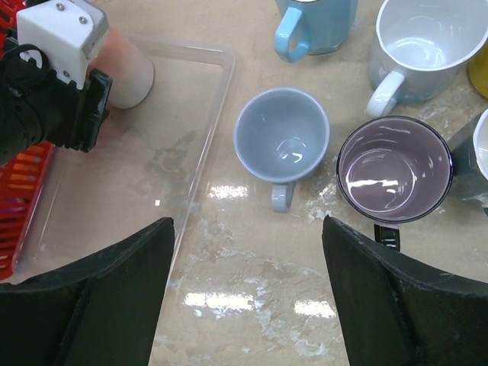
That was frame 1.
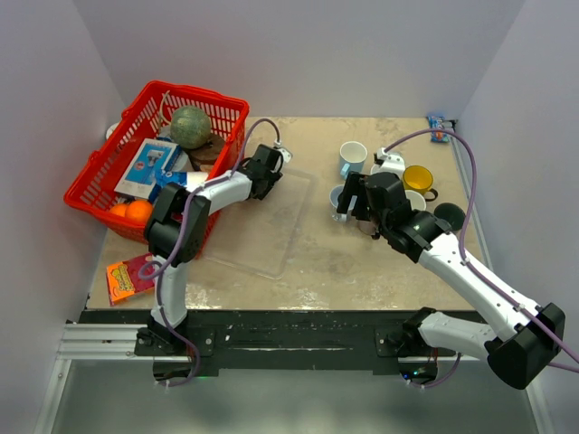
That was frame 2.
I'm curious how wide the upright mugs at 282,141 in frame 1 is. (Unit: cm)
9 cm.

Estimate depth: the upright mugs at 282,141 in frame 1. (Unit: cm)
33 cm.

